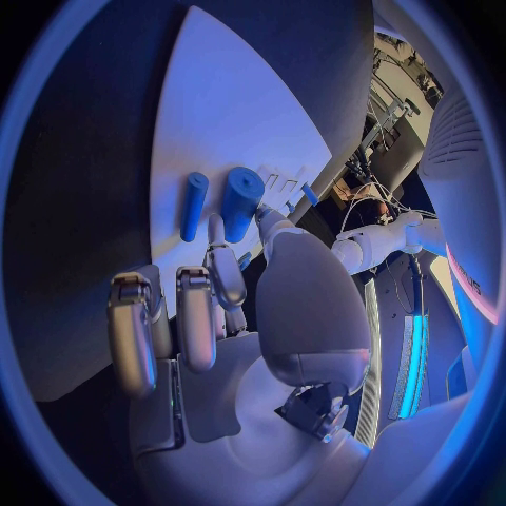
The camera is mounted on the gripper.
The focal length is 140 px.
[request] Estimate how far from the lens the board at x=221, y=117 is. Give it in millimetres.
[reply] The board at x=221, y=117 sits about 72 millimetres away.
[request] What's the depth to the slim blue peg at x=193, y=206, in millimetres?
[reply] Roughly 92 millimetres.
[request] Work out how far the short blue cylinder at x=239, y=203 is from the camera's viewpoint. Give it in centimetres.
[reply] Roughly 10.7 centimetres from the viewpoint.
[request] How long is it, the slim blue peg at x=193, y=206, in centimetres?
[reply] 4.9 centimetres, roughly.
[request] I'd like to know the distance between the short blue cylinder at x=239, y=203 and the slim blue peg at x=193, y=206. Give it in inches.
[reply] Around 1.4 inches, point to point.
